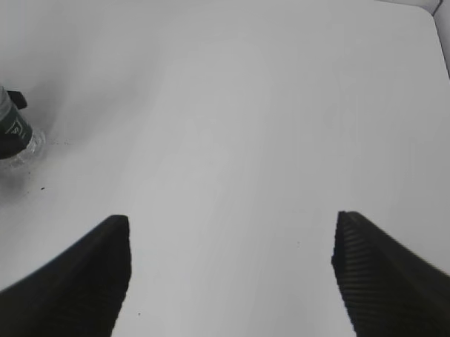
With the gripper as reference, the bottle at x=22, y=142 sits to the left.
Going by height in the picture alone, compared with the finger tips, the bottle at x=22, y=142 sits higher.
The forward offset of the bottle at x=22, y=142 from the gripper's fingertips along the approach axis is 26.8 centimetres.
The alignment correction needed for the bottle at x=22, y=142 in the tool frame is 21.9 centimetres left and 6.6 centimetres down.
